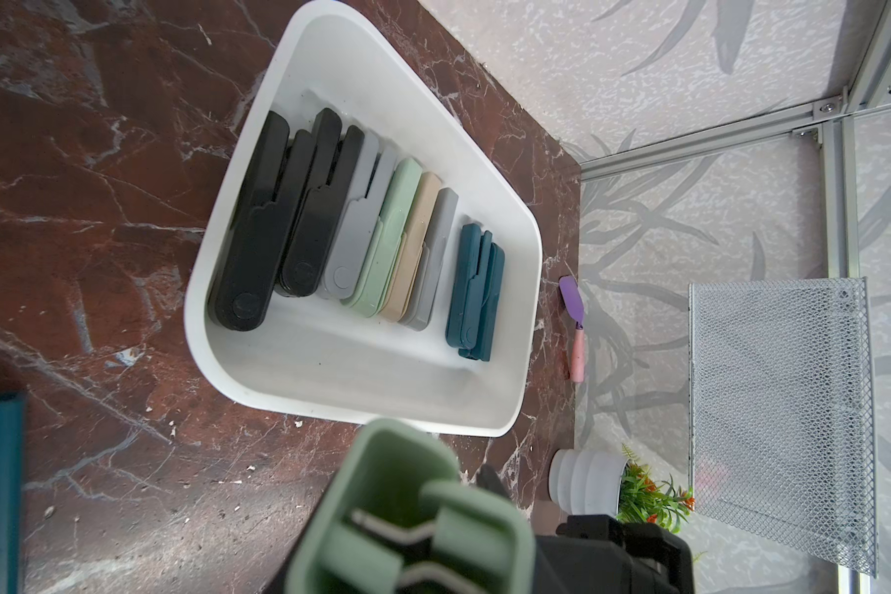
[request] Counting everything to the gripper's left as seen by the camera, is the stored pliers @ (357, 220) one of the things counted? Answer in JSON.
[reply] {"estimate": "yes"}
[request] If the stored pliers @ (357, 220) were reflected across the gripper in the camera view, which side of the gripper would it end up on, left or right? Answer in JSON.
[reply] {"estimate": "right"}
